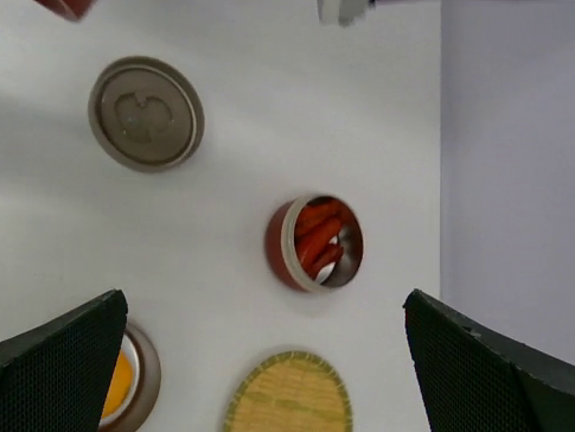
Range to the spot at column 468, row 343?
(1) 79 centimeters
(2) 40 centimeters
(3) 10 centimeters
(4) 20 centimeters
3
Compute the norm of the vector from the spot at column 468, row 343 to the spot at column 286, row 152.
(1) 49 centimeters
(2) 24 centimeters
(3) 71 centimeters
(4) 34 centimeters
1
Tell me if the spot at column 572, row 14 is nearer to the camera than 200 centimeters.
(1) Yes
(2) No
1
Depth check: which is nearer the camera, the spot at column 556, row 425 or the spot at column 530, row 311?
(1) the spot at column 530, row 311
(2) the spot at column 556, row 425
2
Tell me the distance from the viewpoint to the spot at column 347, row 201.
(1) 114 centimeters
(2) 35 centimeters
(3) 63 centimeters
3
